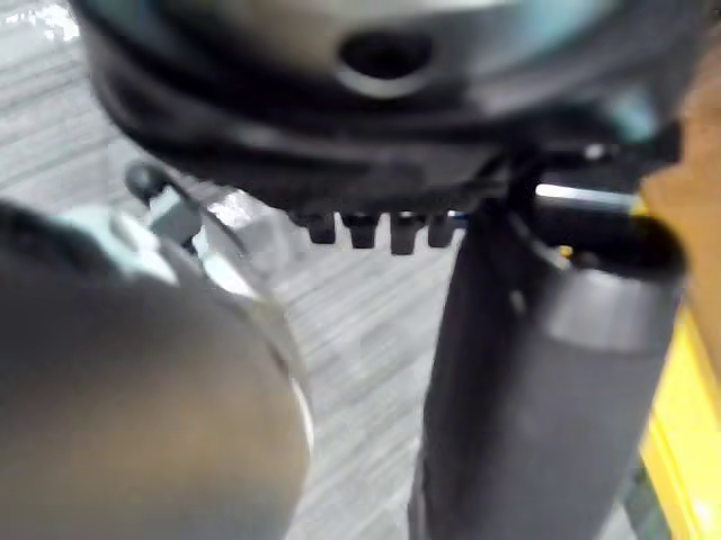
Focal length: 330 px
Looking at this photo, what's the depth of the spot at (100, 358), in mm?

Maybe 71 millimeters.

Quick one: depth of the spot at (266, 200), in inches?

Its depth is about 2.4 inches.

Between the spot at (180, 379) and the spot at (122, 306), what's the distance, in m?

Looks like 0.029 meters.

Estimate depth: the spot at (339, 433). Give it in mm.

The camera is 680 millimeters from the spot at (339, 433).

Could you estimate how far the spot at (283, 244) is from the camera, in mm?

The camera is 611 millimeters from the spot at (283, 244).

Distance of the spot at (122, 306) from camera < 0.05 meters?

No.

